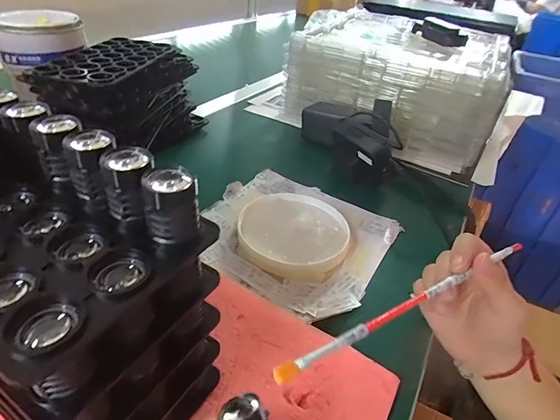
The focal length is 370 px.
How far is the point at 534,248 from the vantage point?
134.4cm

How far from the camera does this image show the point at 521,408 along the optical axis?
1.039 feet

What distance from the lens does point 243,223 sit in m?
0.39

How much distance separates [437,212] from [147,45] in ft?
1.53

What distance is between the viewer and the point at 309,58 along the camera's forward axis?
0.58m

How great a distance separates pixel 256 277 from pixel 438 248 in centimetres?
21.5

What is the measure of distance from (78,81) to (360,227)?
0.35 meters

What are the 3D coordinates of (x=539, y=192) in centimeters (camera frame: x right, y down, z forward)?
(88.2, -5.8, 124.5)

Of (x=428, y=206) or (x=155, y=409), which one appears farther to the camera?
(x=428, y=206)

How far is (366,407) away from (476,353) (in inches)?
4.45

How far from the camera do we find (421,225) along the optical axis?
0.45 metres

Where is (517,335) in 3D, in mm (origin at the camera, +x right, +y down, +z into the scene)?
(179, 95, 277)

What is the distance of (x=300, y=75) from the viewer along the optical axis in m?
0.62

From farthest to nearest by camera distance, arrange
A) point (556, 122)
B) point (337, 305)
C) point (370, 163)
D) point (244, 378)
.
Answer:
point (556, 122), point (370, 163), point (337, 305), point (244, 378)

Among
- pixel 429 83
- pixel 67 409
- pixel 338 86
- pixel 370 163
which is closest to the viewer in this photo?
pixel 67 409

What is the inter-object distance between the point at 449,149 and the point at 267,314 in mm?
414

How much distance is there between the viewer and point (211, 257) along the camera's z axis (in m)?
0.37

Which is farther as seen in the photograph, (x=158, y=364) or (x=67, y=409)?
(x=158, y=364)

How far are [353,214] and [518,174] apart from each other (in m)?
1.04

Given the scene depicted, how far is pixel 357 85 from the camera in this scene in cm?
58.2

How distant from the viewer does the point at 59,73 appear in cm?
40.1

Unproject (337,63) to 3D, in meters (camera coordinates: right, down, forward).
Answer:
(0.090, -0.229, 0.575)

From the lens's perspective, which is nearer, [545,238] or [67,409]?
[67,409]
